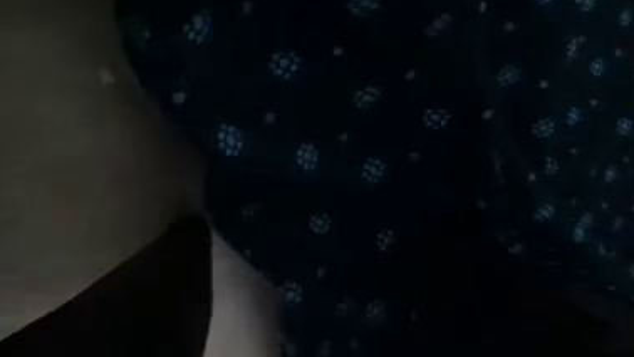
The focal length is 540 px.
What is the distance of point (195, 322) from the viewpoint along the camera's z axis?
8.7cm

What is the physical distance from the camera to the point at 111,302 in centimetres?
6.8

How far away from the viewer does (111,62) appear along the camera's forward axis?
0.089 meters

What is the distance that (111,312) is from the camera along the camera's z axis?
6.5 cm

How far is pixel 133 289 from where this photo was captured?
0.072 meters

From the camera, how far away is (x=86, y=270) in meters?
0.094

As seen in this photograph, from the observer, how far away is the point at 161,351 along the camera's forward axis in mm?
70
